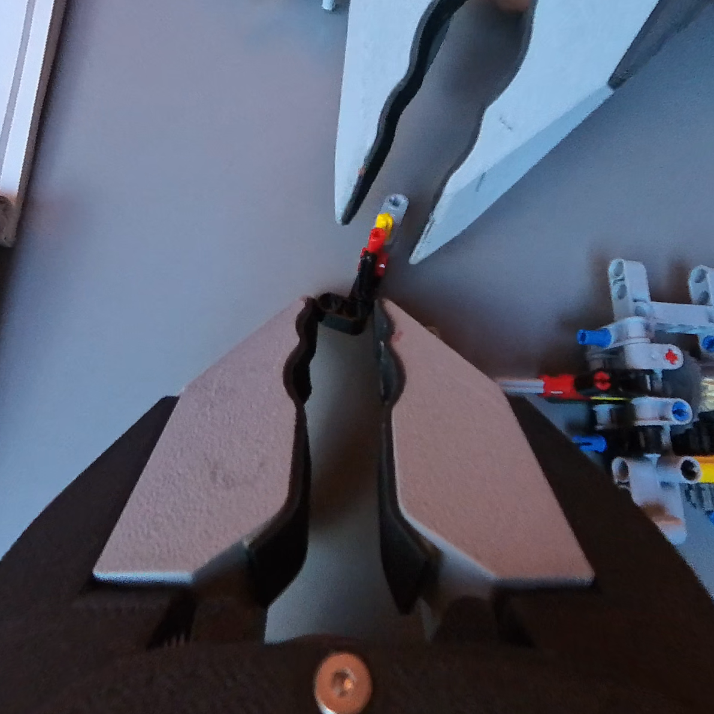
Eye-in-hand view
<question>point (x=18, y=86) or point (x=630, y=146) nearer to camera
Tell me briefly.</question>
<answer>The closer one is point (x=18, y=86).</answer>
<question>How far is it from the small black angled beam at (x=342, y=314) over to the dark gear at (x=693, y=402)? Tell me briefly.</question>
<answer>Best guess: 10.5 cm.</answer>
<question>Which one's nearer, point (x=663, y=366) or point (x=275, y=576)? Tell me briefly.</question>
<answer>Point (x=275, y=576), it seems.</answer>
